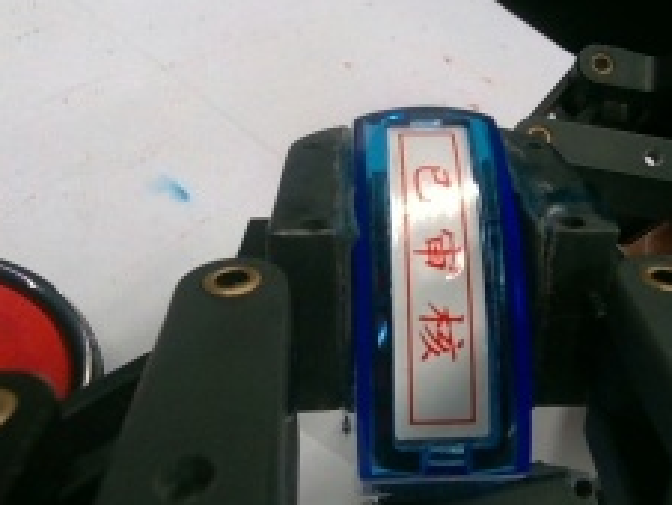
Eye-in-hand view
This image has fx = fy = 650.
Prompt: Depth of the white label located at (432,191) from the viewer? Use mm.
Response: Roughly 96mm.

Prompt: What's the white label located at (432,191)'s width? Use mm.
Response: Roughly 12mm.

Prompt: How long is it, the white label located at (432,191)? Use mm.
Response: Roughly 47mm.

